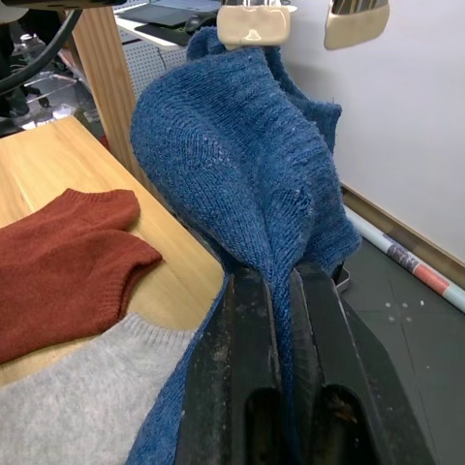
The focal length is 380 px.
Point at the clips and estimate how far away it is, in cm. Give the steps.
Location: (256, 22)
Opposite edges: (217, 24), (290, 24)
Span in the image = 290 - 217 = 73 px
Physical span ≈ 2.6 cm
Depth = focal length · physical span / span in the image = 380 · 2.6 / 73 = 13.5 cm
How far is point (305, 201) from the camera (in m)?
0.098
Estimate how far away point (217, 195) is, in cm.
10.1
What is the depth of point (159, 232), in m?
0.338
